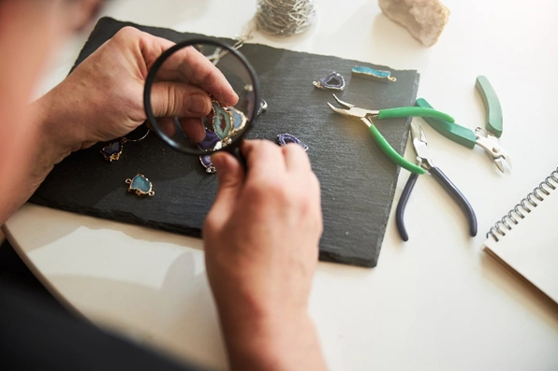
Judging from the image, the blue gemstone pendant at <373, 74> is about 40 millimetres long.
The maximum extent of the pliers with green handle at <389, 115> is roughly 107 millimetres.
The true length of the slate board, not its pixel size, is 295 millimetres.
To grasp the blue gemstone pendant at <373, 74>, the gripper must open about 9 millimetres.
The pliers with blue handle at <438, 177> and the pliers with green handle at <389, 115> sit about 69 millimetres from each other.
